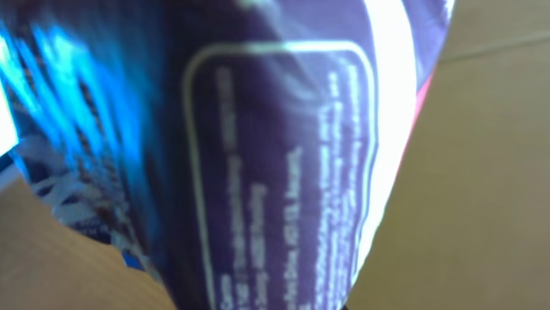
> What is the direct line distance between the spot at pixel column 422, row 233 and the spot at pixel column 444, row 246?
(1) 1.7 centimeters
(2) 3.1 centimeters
2
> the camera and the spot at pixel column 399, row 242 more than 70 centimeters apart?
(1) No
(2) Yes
1
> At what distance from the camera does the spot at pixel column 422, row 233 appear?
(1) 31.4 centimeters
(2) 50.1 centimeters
1
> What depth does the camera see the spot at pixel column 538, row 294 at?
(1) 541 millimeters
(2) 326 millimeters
2
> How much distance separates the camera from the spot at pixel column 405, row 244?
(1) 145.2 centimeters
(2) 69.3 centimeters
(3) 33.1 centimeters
3
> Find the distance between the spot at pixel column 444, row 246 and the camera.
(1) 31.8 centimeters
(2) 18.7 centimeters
1
